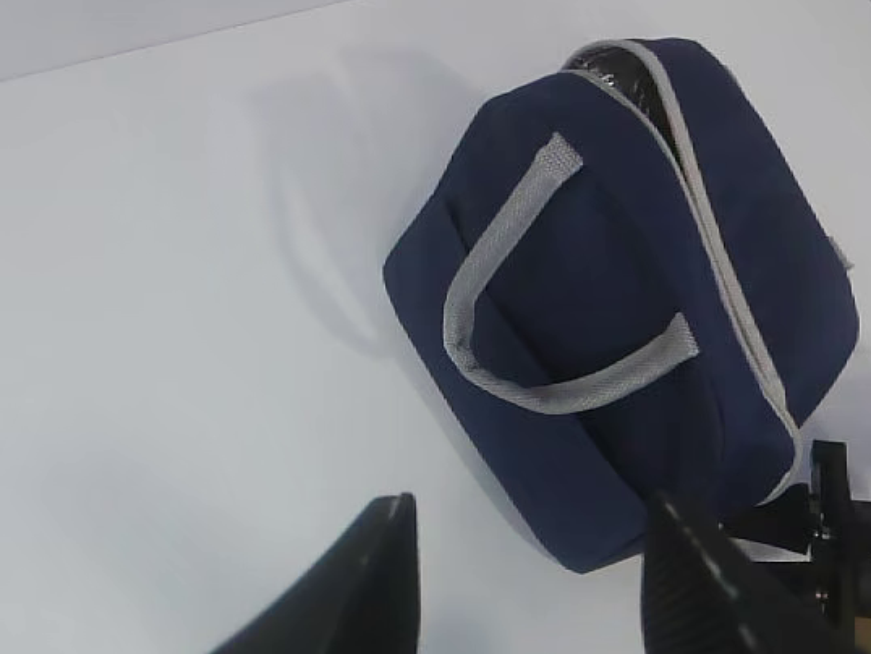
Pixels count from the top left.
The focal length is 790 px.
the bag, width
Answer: ~235 mm
